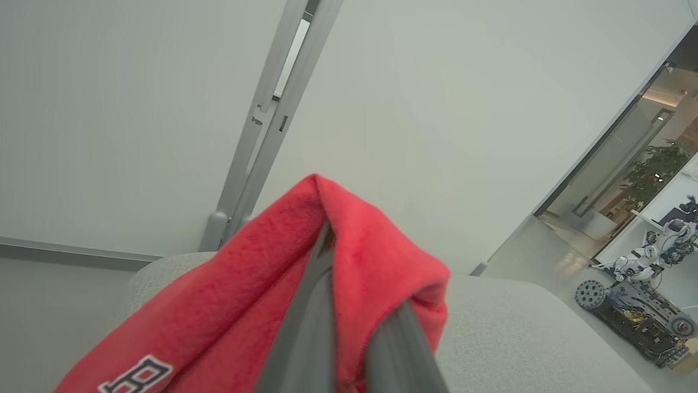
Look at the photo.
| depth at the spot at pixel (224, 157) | 60 cm. |
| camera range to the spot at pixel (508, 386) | 43 cm. |
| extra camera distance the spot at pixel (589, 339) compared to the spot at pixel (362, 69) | 14 cm. |
